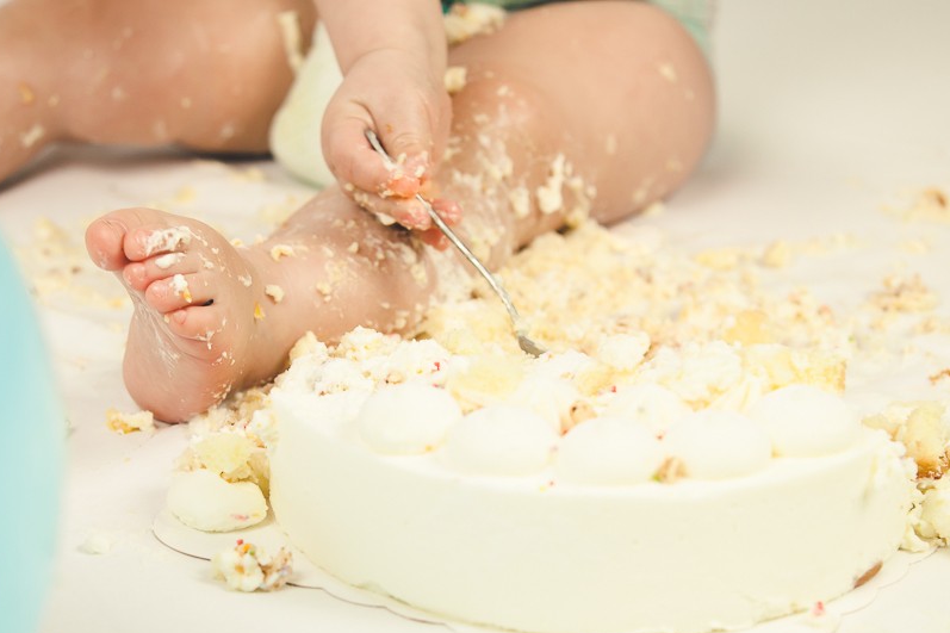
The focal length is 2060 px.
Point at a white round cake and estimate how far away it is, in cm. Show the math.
Location: (578, 484)
Endpoints: (273, 460), (907, 508)
Apparent size = √((907 − 273)² + (508 − 460)²) = 636 px
Real size ≈ 21.2 cm
Distance = focal length × real size ÷ apparent size = 2060 × 21.2 ÷ 636 = 68.7 cm
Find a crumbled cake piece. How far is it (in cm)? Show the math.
Location: (253, 568)
Endpoints: (211, 563), (291, 571)
Apparent size = √((291 − 211)² + (571 − 563)²) = 80 px
Real size ≈ 2.8 cm
Distance = focal length × real size ÷ apparent size = 2060 × 2.8 ÷ 80 = 72.1 cm
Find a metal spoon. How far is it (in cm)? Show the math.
Location: (473, 259)
Endpoints: (368, 130), (542, 352)
Apparent size = √((542 − 368)² + (352 − 130)²) = 282 px
Real size ≈ 11.9 cm
Distance = focal length × real size ÷ apparent size = 2060 × 11.9 ÷ 282 = 86.9 cm
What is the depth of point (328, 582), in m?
0.715
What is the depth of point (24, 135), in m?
1.122
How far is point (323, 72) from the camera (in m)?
1.091
